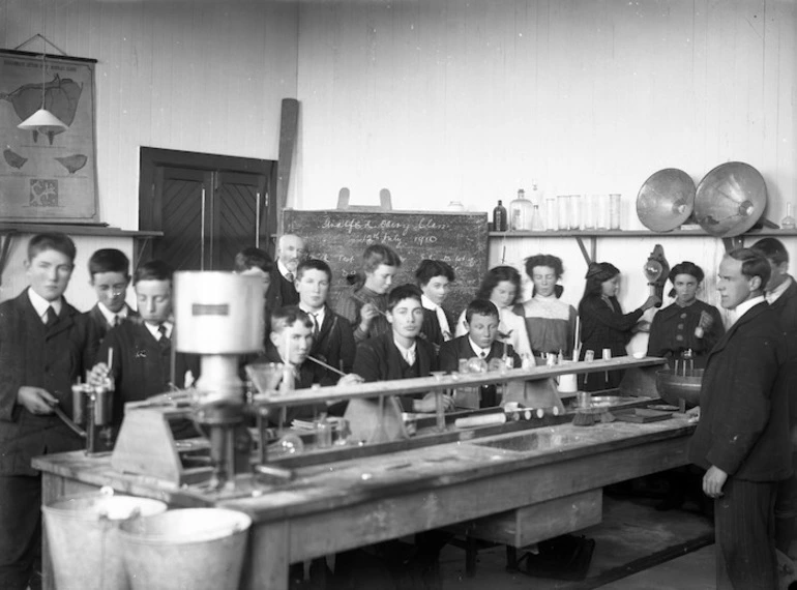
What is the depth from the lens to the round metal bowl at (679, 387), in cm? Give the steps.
Edges: (656, 387), (701, 387)
Real span across the view ≈ 22.1 cm
Span in pixels = 701 − 656 = 45 px
Focal length ≈ 1000 px
Distance = focal length × real span ÷ span in pixels = 1000 × 22.1 ÷ 45 = 491.1 cm
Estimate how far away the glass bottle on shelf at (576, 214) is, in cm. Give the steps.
Edges: (575, 195), (575, 229)
Real span across the view ≈ 26.7 cm
Span in pixels = 229 − 195 = 34 px
Distance = focal length × real span ÷ span in pixels = 1000 × 26.7 ÷ 34 = 785.3 cm
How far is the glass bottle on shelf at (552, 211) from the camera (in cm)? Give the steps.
Edges: (551, 197), (552, 229)
Real span across the view ≈ 25.6 cm
Span in pixels = √((552 − 551)² + (229 − 197)²) = 32 px
Distance = focal length × real span ÷ span in pixels = 1000 × 25.6 ÷ 32 = 800.0 cm
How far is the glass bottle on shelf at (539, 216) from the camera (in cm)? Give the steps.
Edges: (539, 204), (538, 231)
Real span across the view ≈ 21.2 cm
Span in pixels = √((539 − 538)² + (231 − 204)²) = 27 px
Distance = focal length × real span ÷ span in pixels = 1000 × 21.2 ÷ 27 = 785.2 cm
